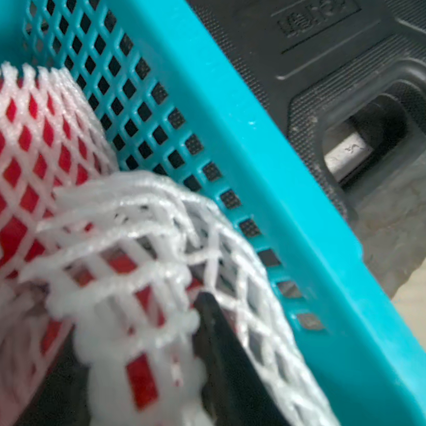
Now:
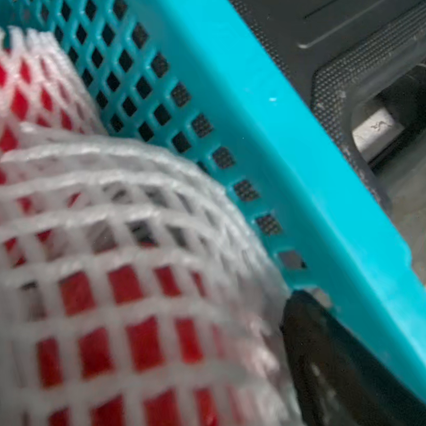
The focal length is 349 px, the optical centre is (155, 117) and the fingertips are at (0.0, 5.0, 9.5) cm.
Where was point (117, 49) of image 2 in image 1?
[122, 79]
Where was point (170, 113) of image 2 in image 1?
[167, 134]
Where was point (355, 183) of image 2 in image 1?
[320, 195]
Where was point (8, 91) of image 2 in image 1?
[40, 122]
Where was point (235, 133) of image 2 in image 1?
[222, 151]
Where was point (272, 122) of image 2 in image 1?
[252, 143]
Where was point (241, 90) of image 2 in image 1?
[227, 115]
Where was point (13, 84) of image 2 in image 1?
[43, 116]
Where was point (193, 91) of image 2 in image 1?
[187, 116]
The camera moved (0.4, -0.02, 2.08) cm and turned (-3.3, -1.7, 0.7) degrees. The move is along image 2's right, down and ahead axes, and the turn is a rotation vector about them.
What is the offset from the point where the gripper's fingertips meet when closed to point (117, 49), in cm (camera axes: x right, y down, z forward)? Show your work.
Same point in image 1: (122, 79)
Lens distortion: small
Corrected for the turn = (122, 79) rotated by (3.3, 1.7, -0.7) degrees = (132, 59)
Disparity in x = 132 - 117 = 15 px
Pixels from centre = 132 - 155 = -23 px
Depth = (focal length * move right - pixels from centre * move ahead) / disparity = (349 * 0.4 - (-23) * 2.08) / 15 = (139.6 - (-47.84)) / 15 = 187.44 / 15 = 12.5 cm
Right of the camera = (x - centre x) * depth / focal length = (117 - 155) * 12.5 / 349 = -1.4 cm
Down from the camera = (y - centre y) * depth / focal length = (49 - 117) * 12.5 / 349 = -2.4 cm
Offset = (right, down, depth) - fingertips = (-1.4, -2.4, 12.5) - (0.0, 5.0, 9.5) = (-1.4, -7.4, 3.0) cm
Between the fingers? no
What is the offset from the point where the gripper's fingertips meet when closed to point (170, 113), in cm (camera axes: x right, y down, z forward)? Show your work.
Same point in image 1: (167, 134)
Lens distortion: small
Corrected for the turn = (167, 134) rotated by (3.3, 1.7, -0.7) degrees = (177, 114)
Disparity in x = 177 - 170 = 7 px, too small to triangulate
Estimated depth ≈ 11.4 cm
Right of the camera = (x - centre x) * depth / focal length = (170 - 155) * 11.4 / 349 = 0.5 cm
Down from the camera = (y - centre y) * depth / focal length = (113 - 117) * 11.4 / 349 = -0.1 cm
Offset = (right, down, depth) - fingertips = (0.5, -0.1, 11.4) - (0.0, 5.0, 9.5) = (0.5, -5.1, 1.9) cm
Between the fingers? no
